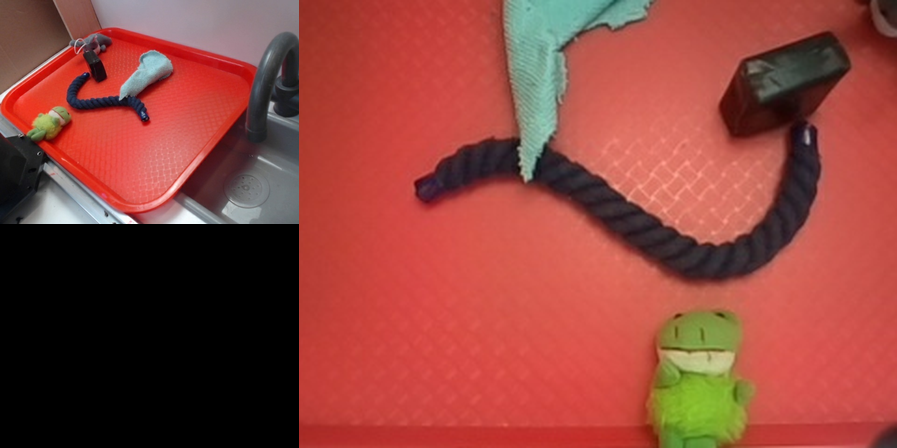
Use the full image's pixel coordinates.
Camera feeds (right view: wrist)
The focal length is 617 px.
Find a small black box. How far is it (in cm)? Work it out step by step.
Location: (784, 82)
Endpoints: (718, 108), (850, 63)
Span in the image = √((850 - 718)² + (108 - 63)²) = 139 px
Physical span ≈ 6.4 cm
Distance from the camera = focal length × physical span / span in the image = 617 × 6.4 / 139 = 28.4 cm
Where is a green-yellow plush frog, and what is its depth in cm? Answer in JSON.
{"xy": [698, 382], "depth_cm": 26.3}
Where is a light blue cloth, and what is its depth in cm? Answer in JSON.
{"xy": [564, 21], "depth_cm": 30.5}
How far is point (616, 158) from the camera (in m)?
0.30
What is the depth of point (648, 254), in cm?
29.4
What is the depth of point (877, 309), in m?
0.30
